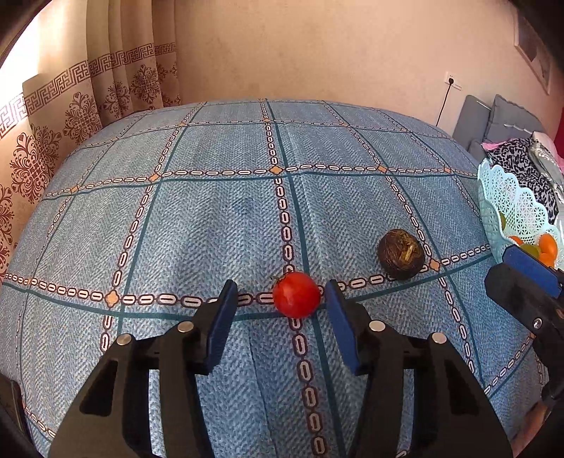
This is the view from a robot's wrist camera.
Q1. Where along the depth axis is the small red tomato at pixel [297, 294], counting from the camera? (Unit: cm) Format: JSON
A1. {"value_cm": 11.2}

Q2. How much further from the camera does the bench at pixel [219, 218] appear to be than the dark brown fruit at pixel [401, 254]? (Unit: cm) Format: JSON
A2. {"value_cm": 3.5}

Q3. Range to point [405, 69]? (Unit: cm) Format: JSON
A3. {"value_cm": 77.1}

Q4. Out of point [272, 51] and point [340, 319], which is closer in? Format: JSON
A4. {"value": "point [340, 319]"}

